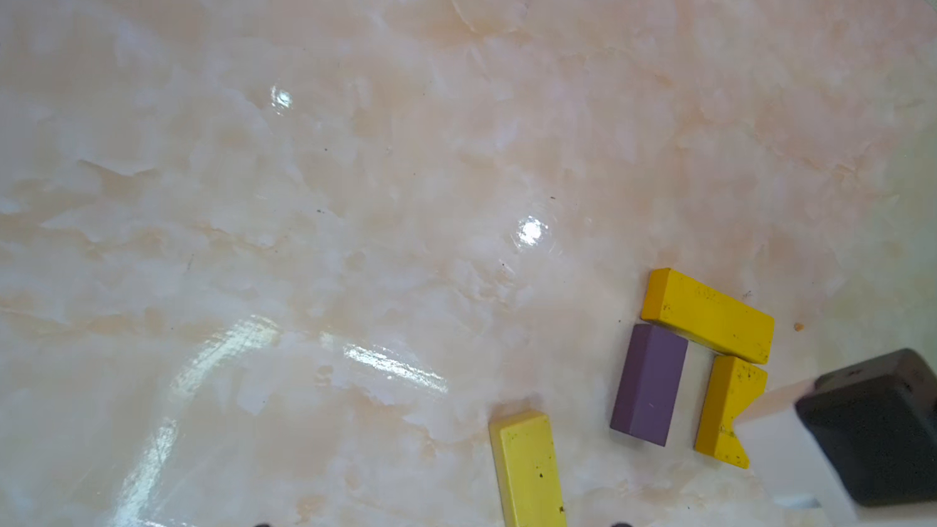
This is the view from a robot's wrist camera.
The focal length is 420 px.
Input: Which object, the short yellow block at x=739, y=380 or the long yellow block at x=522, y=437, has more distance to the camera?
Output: short yellow block
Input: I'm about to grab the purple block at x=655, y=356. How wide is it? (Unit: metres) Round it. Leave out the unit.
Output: 0.03
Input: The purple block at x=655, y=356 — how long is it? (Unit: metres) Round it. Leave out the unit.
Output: 0.06
